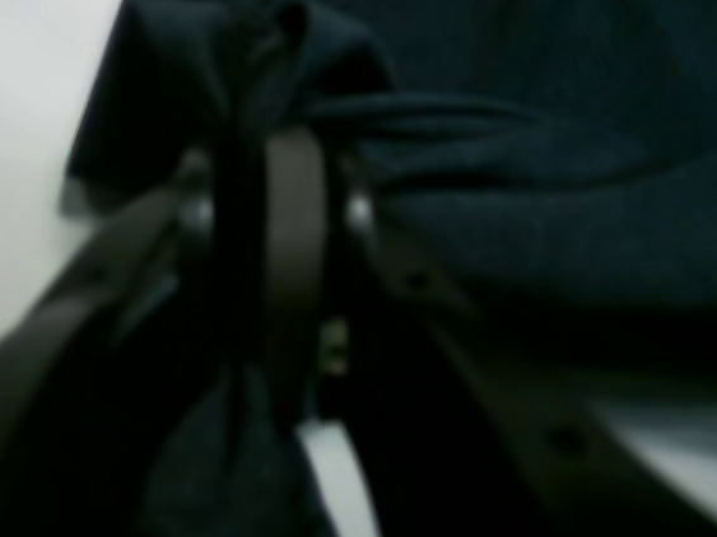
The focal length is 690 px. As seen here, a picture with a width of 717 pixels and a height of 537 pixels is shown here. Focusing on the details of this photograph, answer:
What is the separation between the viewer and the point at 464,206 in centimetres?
16.7

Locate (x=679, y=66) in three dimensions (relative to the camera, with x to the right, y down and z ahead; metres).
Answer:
(0.085, -0.055, 0.196)

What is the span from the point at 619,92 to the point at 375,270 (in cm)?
13.0

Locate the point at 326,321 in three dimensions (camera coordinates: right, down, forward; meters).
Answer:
(-0.005, 0.008, 0.103)

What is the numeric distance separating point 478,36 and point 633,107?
4.8cm

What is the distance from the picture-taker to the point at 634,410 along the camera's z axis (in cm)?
21.1

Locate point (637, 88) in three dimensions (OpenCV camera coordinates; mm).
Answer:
(73, -48, 193)

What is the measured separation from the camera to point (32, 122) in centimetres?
15.3

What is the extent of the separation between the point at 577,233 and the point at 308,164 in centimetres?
9.2

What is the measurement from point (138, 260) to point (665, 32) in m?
0.166

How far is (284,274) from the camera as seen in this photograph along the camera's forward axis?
0.098 meters

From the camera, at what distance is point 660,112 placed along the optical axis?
19.6 cm

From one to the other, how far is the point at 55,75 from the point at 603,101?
5.52 inches

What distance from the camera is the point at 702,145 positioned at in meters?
0.199

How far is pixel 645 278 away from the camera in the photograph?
0.179m

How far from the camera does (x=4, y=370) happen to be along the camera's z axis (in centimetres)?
6.7

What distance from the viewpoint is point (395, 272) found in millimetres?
90

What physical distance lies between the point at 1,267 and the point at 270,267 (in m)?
0.091
